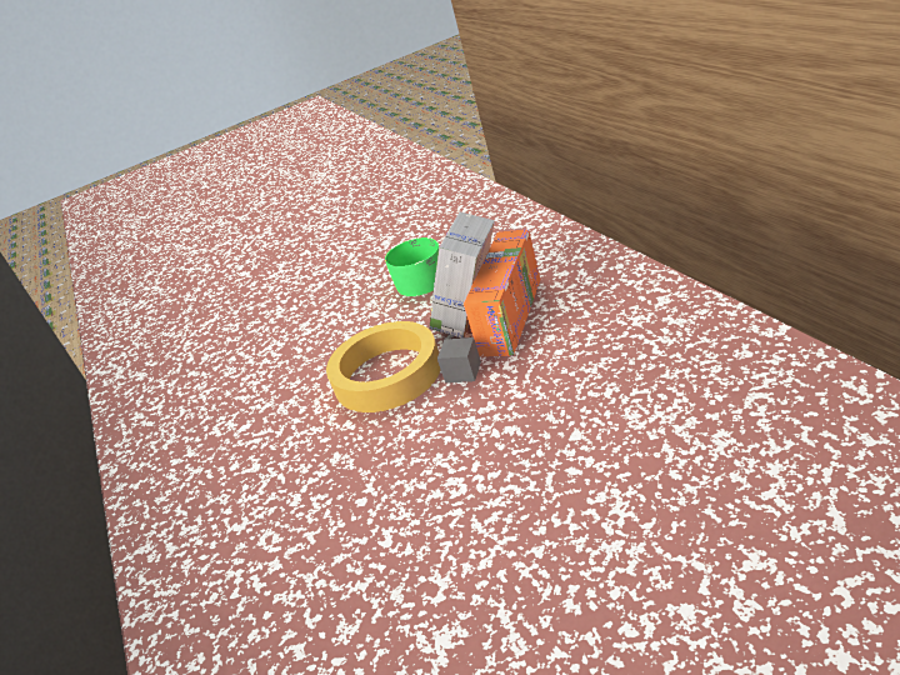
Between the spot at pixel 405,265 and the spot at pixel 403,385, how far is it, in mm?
Roughly 224 mm
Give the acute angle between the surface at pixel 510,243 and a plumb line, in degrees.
Roughly 90 degrees
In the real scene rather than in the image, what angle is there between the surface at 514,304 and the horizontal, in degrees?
Roughly 90 degrees
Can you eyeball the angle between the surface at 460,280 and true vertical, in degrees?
Roughly 0 degrees
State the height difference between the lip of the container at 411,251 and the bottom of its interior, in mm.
Roughly 35 mm
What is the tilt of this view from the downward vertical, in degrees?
Roughly 57 degrees
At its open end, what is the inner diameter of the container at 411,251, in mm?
Roughly 56 mm
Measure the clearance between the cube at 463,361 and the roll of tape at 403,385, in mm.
Roughly 9 mm
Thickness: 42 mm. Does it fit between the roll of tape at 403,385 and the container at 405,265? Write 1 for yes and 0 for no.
1
